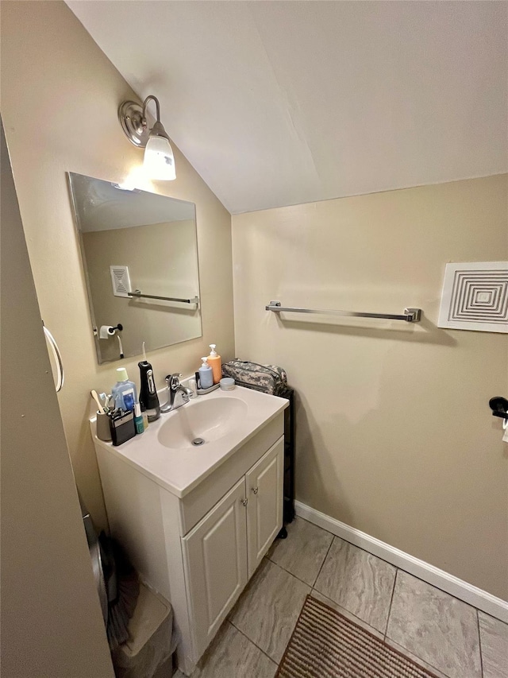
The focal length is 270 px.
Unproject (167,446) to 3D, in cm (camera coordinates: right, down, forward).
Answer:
(-34, 43, 110)

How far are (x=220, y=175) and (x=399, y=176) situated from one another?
75 centimetres

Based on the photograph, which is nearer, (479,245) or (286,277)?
(479,245)

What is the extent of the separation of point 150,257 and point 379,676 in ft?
6.02

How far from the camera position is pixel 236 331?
1632 mm

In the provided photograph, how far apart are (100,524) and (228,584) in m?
0.56

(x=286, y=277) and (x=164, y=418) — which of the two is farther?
(x=286, y=277)

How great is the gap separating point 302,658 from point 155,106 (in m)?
2.18

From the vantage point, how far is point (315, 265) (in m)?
1.28

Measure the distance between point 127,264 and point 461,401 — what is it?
143 cm

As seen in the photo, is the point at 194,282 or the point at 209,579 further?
the point at 194,282

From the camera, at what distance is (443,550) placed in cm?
125

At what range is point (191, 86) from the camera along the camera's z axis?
93 centimetres

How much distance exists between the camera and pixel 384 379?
121cm

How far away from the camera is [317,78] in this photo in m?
0.84

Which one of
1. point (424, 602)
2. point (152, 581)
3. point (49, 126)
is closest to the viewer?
point (49, 126)

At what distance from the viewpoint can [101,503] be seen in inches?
43.5

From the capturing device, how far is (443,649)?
3.52 feet

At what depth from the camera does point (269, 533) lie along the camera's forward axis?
1317mm

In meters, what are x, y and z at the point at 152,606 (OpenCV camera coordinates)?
(-0.35, 0.93, 0.95)

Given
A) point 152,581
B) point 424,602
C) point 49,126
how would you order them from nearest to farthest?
point 49,126, point 152,581, point 424,602

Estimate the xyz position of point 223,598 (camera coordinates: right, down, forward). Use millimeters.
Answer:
(-116, 979, 1038)

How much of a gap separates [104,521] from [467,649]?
152 centimetres
